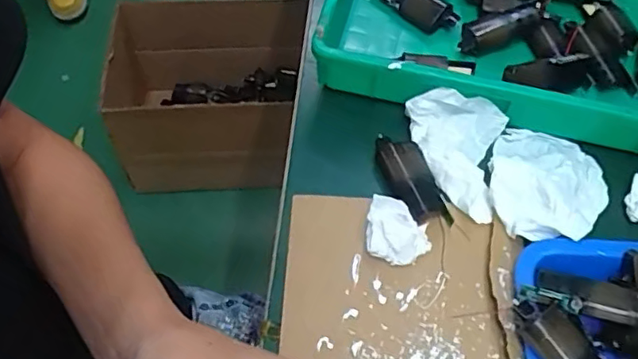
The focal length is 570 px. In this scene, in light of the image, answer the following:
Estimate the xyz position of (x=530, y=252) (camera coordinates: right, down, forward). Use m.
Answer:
(0.169, 0.059, 0.459)

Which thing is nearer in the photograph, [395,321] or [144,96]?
[395,321]

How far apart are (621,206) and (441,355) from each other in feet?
0.725

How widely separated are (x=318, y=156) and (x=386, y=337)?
0.184 metres

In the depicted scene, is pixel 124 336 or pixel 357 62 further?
pixel 357 62

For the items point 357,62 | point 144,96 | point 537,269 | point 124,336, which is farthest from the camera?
point 144,96

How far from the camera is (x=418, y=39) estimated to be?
615 millimetres

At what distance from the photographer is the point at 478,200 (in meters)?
0.501

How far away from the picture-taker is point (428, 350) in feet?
1.445

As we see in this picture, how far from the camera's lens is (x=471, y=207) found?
1.637 feet

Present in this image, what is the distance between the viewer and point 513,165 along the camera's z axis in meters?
0.496

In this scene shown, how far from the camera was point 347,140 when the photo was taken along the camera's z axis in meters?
0.555

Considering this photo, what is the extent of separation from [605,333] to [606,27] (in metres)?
0.341

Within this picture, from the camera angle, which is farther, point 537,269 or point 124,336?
point 537,269

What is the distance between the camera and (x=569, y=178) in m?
0.497

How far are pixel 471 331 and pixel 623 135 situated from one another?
0.232m

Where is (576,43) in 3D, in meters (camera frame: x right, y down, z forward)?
(0.269, -0.142, 0.599)

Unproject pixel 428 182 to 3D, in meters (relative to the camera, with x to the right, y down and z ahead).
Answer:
(0.097, 0.002, 0.509)

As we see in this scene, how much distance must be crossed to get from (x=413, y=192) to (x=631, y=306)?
183 millimetres

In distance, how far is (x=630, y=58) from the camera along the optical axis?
59.4 cm

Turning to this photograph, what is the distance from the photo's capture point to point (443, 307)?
45.9 centimetres

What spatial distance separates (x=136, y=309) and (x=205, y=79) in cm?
127.8

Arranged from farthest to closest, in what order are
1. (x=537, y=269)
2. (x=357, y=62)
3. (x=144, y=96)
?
(x=144, y=96) > (x=357, y=62) > (x=537, y=269)
